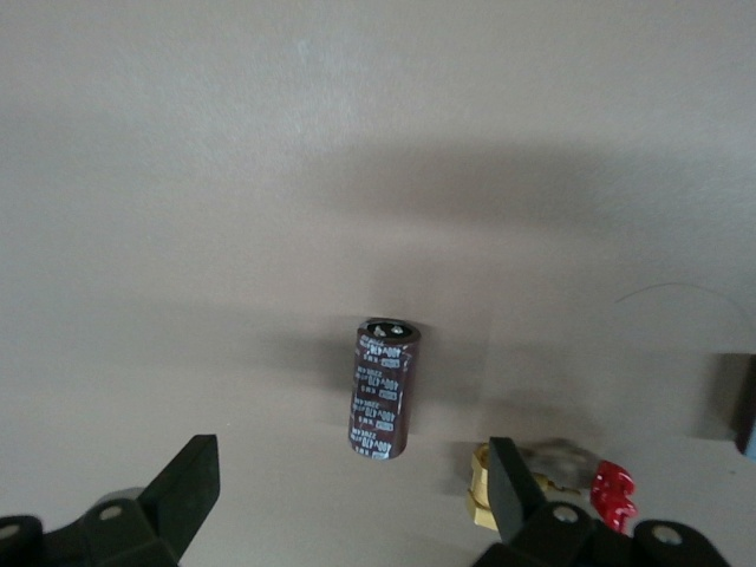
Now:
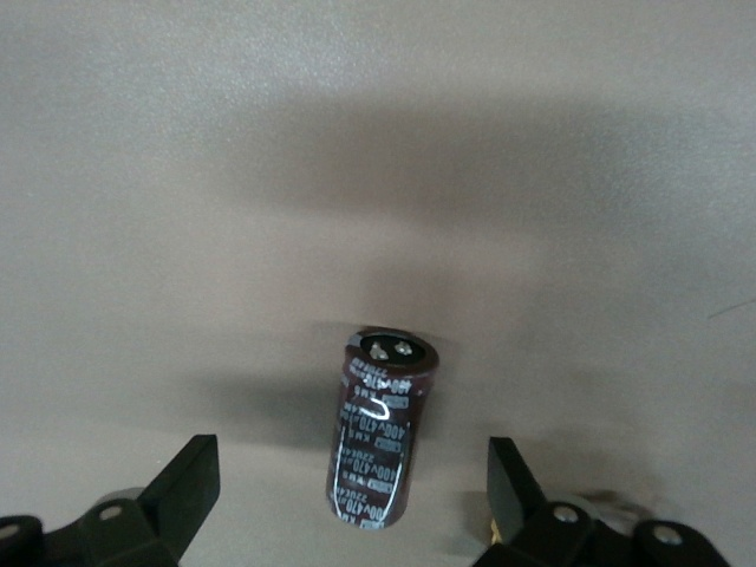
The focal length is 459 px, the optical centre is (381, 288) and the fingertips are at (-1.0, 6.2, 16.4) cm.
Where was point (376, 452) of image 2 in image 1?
[380, 401]
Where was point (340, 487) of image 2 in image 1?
[357, 428]
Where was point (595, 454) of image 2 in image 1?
[547, 409]
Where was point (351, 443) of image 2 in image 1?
[363, 395]
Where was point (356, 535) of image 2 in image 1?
[369, 466]
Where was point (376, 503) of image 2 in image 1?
[382, 439]
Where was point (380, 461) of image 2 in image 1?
[384, 407]
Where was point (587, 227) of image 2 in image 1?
[542, 234]
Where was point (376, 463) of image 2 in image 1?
[380, 409]
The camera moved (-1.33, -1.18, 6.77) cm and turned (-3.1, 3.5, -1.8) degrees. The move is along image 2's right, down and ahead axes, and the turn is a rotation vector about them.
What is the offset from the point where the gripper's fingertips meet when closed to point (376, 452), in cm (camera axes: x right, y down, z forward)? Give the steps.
Same point in image 1: (380, 401)
Lens distortion: small
Without the rotation = (380, 401) rotated by (3.1, -3.5, 1.8) degrees = (349, 375)
Parallax in y = 375 - 452 = -77 px
Pixels from centre = 375 - 288 = 87 px
Depth = (focal length × move down - pixels from centre × move ahead) / parallax = (459 × (-1.18) - 87 × 6.77) / (-77) = (-541.62 - 588.99) / (-77) = -1130.61 / (-77) = 14.7 cm
Right of the camera = (x - centre x) × depth / focal length = (376 - 381) × 14.7 / 459 = -0.2 cm
Down from the camera = (y - centre y) × depth / focal length = (452 - 288) × 14.7 / 459 = 5.3 cm
From the fingertips = (right, down, depth) - fingertips = (-0.2, 5.3, 14.7) - (-1.0, 6.2, 16.4) = (0.8, -0.9, -1.7) cm
Between the fingers? maybe
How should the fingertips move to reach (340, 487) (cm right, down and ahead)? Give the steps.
Same point in image 1: (357, 428)
Lens distortion: small
Without the rotation = (357, 428) rotated by (3.1, -3.5, 1.8) degrees = (325, 401)
Parallax in y = 401 - 487 = -86 px
Pixels from centre = 401 - 288 = 113 px
Depth = (focal length × move down - pixels from centre × move ahead) / parallax = (459 × (-1.18) - 113 × 6.77) / (-86) = (-541.62 - 765.01) / (-86) = -1306.63 / (-86) = 15.2 cm
Right of the camera = (x - centre x) × depth / focal length = (340 - 381) × 15.2 / 459 = -1.4 cm
Down from the camera = (y - centre y) × depth / focal length = (487 - 288) × 15.2 / 459 = 6.6 cm
From the fingertips = (right, down, depth) - fingertips = (-1.4, 6.6, 15.2) - (-1.0, 6.2, 16.4) = (-0.4, 0.4, -1.2) cm
Between the fingers? yes
